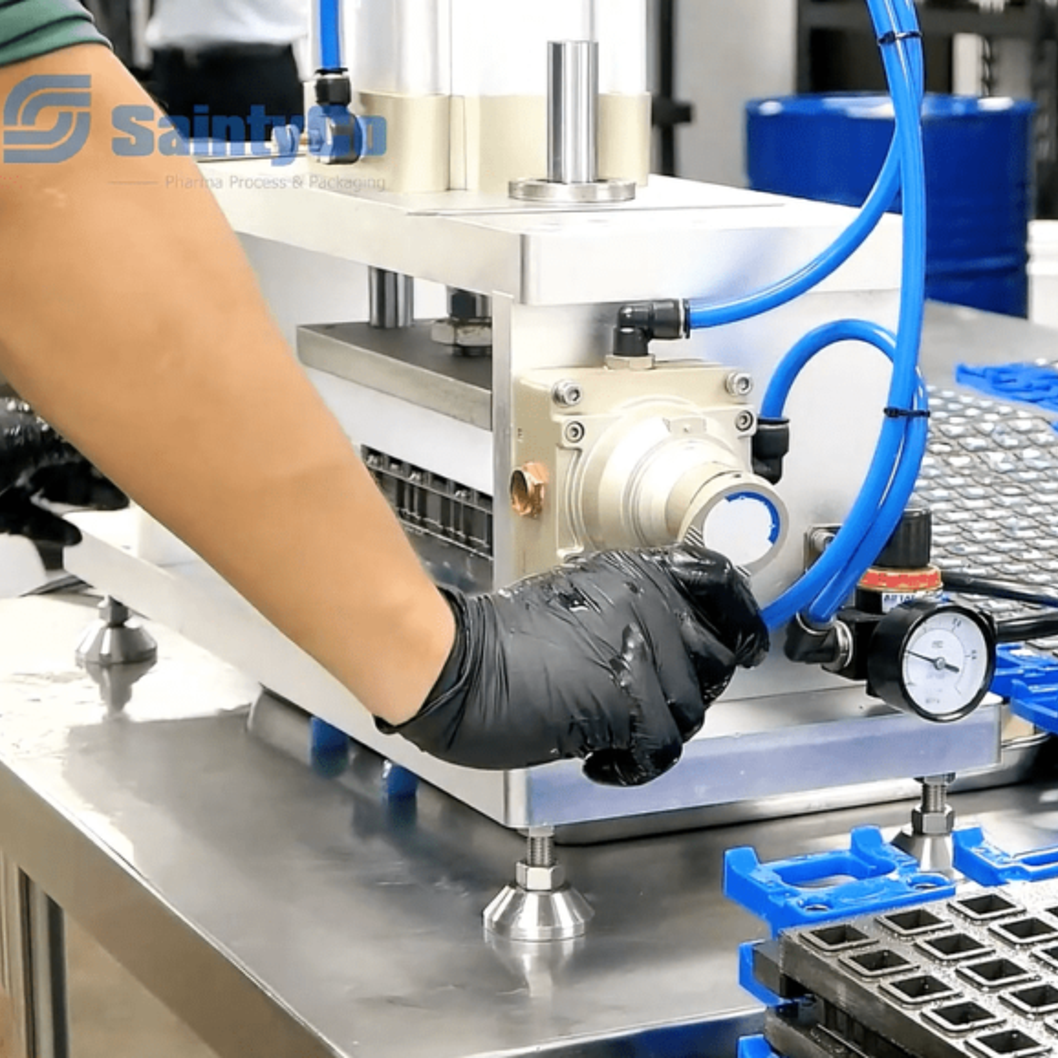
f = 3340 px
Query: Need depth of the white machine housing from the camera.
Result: The photo places the white machine housing at a depth of 1.55 m.
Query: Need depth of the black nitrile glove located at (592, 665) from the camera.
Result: The photo places the black nitrile glove located at (592, 665) at a depth of 1.37 m.
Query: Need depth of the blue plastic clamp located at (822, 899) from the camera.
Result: The photo places the blue plastic clamp located at (822, 899) at a depth of 1.37 m.
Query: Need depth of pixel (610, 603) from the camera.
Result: The photo places pixel (610, 603) at a depth of 1.38 m.
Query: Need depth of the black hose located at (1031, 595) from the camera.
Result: The photo places the black hose located at (1031, 595) at a depth of 1.61 m.
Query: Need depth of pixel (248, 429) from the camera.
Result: The photo places pixel (248, 429) at a depth of 1.25 m.
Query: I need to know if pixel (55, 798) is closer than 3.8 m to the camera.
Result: yes
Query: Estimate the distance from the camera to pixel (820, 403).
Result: Measured from the camera, pixel (820, 403) is 1.52 m away.
